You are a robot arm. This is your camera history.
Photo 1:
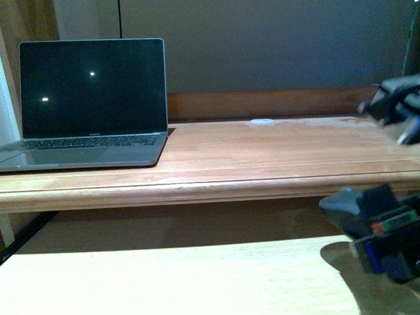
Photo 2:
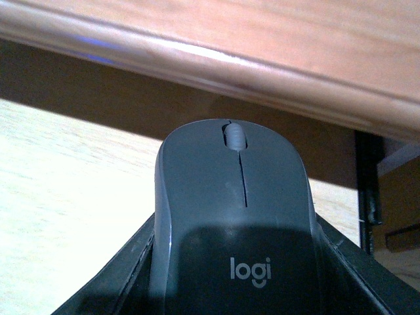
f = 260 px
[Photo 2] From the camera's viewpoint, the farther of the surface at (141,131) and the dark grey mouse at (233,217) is the surface at (141,131).
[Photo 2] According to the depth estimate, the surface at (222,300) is 7 centimetres from the camera.
